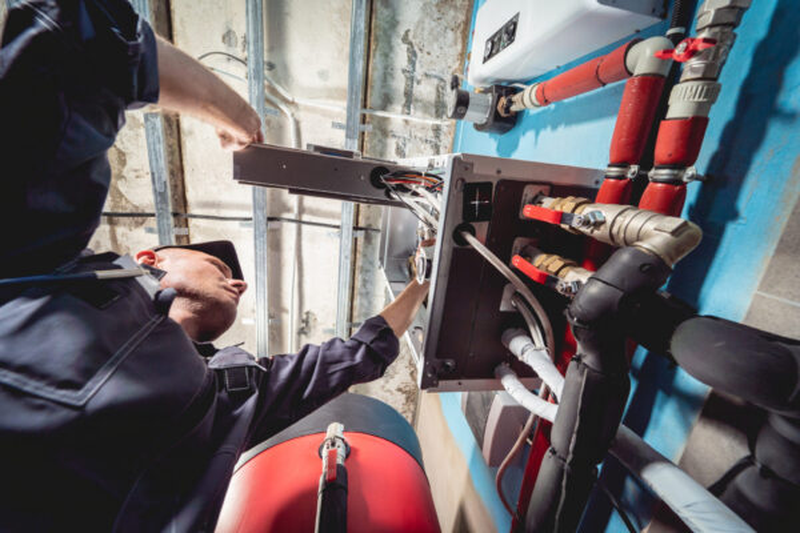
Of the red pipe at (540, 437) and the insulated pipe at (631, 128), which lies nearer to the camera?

the insulated pipe

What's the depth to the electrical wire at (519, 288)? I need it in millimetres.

508 millimetres

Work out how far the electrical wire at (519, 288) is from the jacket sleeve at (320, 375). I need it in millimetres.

404 millimetres

